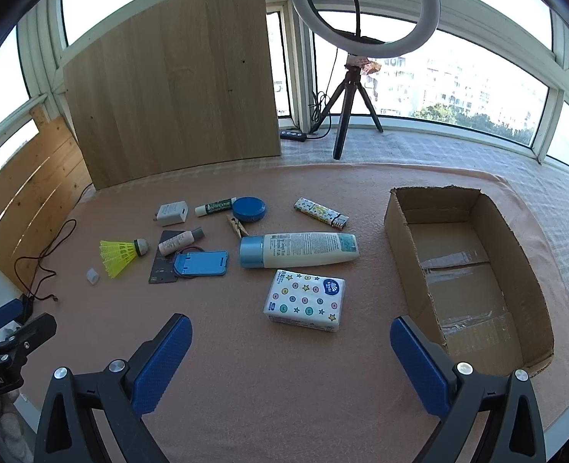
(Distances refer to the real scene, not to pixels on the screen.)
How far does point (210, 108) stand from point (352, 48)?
30.0 cm

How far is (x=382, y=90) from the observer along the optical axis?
1.654 ft

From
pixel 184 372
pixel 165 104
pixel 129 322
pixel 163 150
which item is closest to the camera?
pixel 184 372

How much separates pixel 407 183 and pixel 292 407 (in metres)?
0.39

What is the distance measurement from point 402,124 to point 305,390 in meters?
0.63

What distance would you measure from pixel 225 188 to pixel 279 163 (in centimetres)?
12.0

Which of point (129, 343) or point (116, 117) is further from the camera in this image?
point (116, 117)

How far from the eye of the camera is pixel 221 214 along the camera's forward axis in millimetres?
374

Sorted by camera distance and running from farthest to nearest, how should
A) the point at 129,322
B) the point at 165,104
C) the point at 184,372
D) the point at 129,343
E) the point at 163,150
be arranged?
1. the point at 163,150
2. the point at 165,104
3. the point at 129,322
4. the point at 129,343
5. the point at 184,372

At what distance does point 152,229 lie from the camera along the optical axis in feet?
1.23

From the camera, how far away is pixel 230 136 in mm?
458

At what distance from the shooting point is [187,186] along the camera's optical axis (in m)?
0.45

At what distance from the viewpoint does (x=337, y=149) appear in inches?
17.51

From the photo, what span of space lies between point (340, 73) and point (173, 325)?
1.889ft

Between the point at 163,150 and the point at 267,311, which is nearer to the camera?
the point at 267,311

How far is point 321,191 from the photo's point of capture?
0.39 metres

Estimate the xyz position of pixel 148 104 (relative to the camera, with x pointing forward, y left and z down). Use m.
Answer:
(0.404, 0.299, -0.285)

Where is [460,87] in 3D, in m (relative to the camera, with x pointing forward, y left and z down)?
(0.438, -0.493, -0.425)

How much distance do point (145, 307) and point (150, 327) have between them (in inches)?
1.31

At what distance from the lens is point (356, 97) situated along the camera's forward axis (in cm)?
51.4

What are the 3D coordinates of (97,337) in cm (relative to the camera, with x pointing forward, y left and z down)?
(24.2, 28.1, 15.0)

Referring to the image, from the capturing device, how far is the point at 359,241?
308 millimetres
